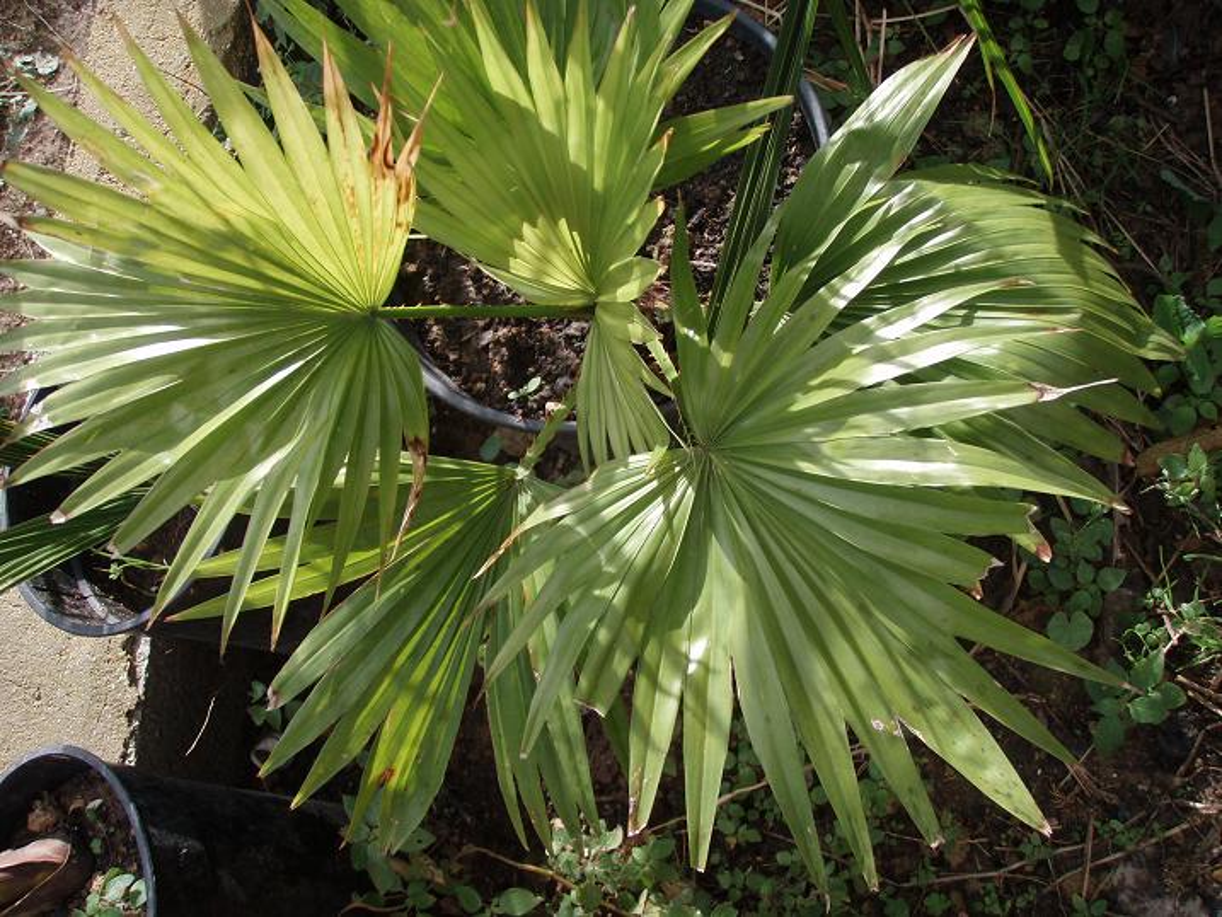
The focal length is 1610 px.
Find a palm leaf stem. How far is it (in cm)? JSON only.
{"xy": [483, 312], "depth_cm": 105.6}
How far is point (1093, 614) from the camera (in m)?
1.330
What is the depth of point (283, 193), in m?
0.956
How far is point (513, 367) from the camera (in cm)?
132.8
